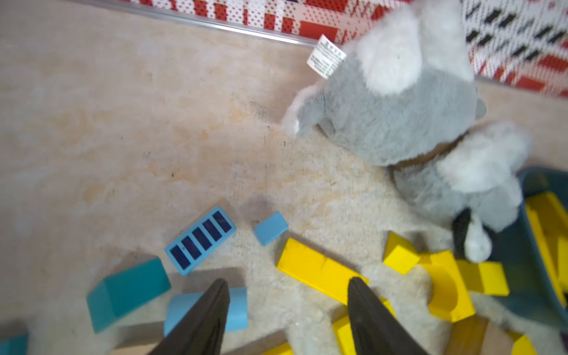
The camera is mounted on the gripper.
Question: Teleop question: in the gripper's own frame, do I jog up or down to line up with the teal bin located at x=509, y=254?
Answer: Down

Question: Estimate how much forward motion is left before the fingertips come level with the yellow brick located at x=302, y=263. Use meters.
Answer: 0.074 m

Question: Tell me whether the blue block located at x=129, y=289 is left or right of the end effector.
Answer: Left

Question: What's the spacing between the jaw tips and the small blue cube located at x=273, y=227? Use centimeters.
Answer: 9.1 cm

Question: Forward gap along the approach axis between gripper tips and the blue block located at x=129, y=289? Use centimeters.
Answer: 3.9 cm

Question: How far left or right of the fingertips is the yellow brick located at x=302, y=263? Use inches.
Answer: 0.6 in right

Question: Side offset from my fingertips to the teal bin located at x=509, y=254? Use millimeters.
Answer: 236 mm right

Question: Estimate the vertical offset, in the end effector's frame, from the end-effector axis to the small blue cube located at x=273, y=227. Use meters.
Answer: 0.036 m down

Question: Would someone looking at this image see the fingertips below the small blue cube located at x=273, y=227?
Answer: Yes

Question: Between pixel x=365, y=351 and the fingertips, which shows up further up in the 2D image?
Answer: The fingertips

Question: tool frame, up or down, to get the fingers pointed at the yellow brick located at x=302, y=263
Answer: Down

